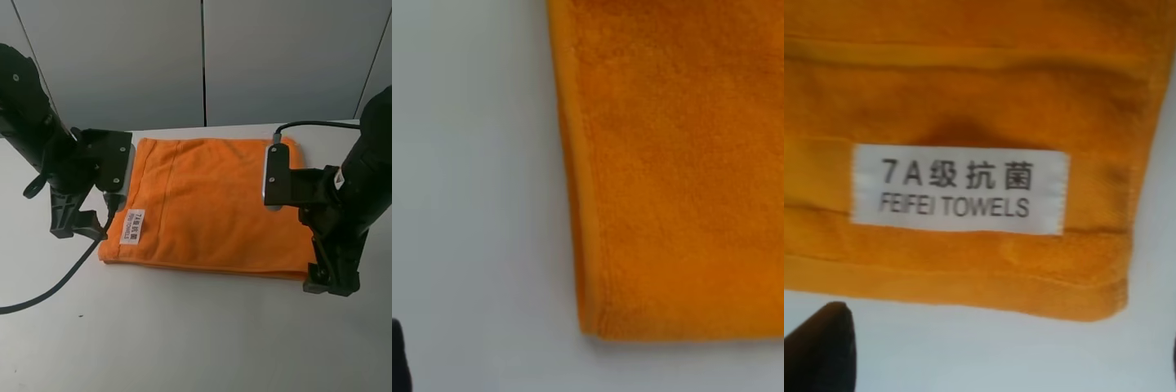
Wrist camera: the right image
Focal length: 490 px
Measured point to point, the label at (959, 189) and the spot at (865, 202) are 1.5 inches apart.
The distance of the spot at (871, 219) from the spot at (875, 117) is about 1.5 inches.
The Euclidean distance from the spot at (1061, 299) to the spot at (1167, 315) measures 1.7 inches.
